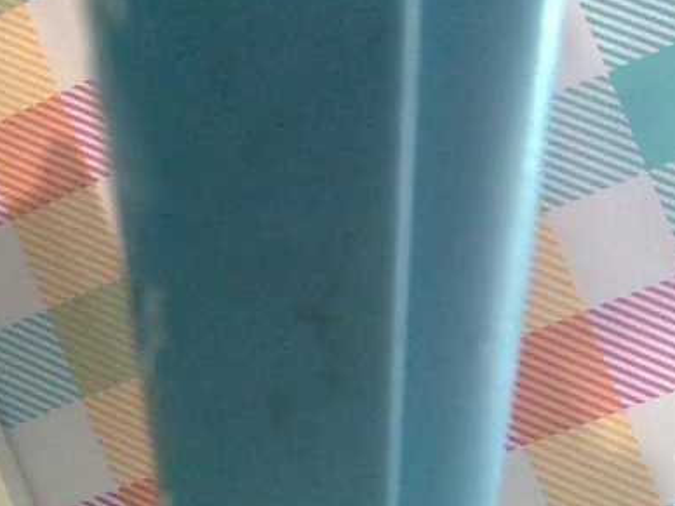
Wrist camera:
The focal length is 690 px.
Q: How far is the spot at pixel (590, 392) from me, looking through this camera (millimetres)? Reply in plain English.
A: From where the picture was taken, the spot at pixel (590, 392) is about 566mm away.
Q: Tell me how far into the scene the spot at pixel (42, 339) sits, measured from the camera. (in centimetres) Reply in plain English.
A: The camera is separated from the spot at pixel (42, 339) by 60.9cm.
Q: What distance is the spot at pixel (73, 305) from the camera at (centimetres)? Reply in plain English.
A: Along the camera's viewing axis, the spot at pixel (73, 305) is 60.7cm out.
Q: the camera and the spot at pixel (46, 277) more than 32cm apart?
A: Yes
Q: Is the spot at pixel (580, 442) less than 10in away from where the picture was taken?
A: No
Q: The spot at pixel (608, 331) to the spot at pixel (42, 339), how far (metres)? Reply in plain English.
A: The real-world distance between the spot at pixel (608, 331) and the spot at pixel (42, 339) is approximately 0.493m.
